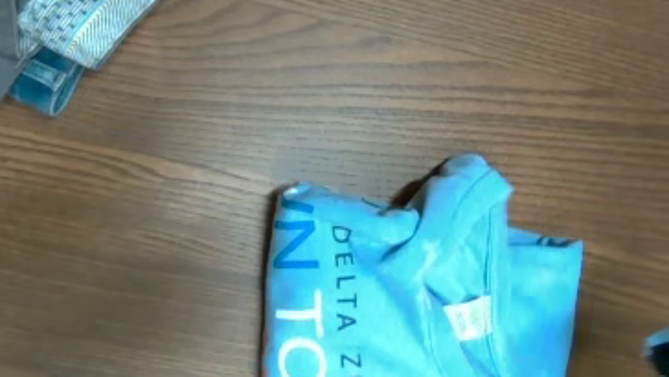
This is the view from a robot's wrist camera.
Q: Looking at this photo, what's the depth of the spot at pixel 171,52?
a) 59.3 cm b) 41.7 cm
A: b) 41.7 cm
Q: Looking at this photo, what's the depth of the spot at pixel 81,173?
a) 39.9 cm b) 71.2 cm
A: a) 39.9 cm
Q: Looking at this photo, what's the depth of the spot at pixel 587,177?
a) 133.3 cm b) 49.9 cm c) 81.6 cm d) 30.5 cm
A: b) 49.9 cm
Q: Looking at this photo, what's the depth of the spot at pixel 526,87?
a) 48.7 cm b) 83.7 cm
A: a) 48.7 cm
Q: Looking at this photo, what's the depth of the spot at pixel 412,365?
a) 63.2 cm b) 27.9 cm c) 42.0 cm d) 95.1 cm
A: c) 42.0 cm
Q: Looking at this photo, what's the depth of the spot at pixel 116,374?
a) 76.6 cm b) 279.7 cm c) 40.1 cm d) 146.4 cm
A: c) 40.1 cm
